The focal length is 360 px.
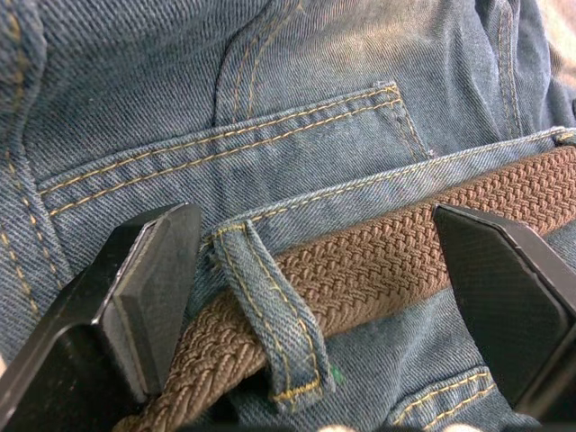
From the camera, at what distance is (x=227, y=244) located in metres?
0.094

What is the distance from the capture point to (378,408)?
0.312 ft

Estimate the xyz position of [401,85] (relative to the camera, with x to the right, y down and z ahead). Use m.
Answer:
(0.048, -0.056, 0.151)

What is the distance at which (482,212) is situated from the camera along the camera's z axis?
3.40 inches

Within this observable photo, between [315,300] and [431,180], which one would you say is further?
[431,180]

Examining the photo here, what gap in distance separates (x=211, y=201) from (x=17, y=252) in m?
0.049

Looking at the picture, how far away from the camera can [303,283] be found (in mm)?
94

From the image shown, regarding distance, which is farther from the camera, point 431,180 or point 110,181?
point 431,180

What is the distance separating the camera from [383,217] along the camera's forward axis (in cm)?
11.3

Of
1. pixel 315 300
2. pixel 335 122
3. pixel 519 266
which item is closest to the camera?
pixel 519 266

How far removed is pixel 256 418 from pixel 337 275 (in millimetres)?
40

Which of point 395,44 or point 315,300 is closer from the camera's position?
point 315,300

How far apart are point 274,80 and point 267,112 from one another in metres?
0.013

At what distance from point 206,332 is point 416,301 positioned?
62mm

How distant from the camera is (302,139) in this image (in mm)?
122

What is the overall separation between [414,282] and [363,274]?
0.017 m

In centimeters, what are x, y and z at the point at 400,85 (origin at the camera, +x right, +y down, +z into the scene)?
(4.7, -5.6, 15.0)

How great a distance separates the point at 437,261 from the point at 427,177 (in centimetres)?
3.7

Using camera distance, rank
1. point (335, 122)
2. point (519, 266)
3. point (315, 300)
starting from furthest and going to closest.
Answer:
point (335, 122)
point (315, 300)
point (519, 266)

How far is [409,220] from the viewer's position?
11.2 cm

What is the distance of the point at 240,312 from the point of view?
0.086 metres

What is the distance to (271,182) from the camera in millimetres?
113

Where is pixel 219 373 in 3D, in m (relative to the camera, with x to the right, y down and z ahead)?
(-0.015, 0.033, 0.075)
